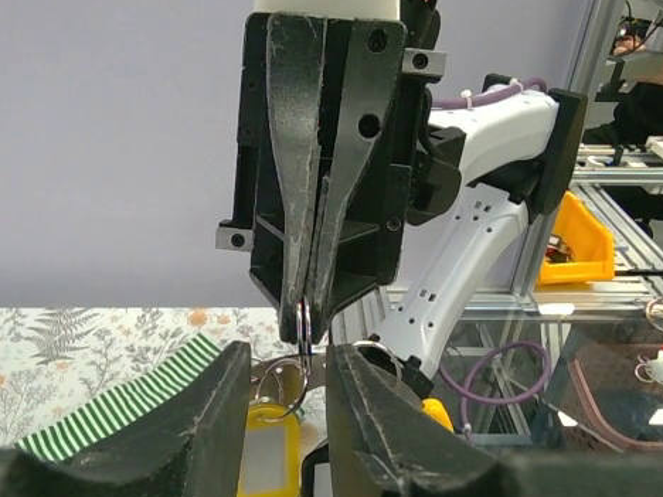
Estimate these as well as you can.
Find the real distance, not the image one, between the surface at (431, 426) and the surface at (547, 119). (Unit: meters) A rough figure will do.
0.47

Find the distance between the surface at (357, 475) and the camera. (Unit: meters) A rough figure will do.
0.08

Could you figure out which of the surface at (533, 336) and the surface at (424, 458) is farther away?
surface at (533, 336)

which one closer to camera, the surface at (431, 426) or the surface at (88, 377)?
surface at (431, 426)

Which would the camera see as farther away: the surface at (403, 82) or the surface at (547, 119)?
surface at (547, 119)

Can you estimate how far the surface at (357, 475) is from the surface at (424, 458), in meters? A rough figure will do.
0.01

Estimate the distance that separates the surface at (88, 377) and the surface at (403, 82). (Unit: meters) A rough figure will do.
0.61

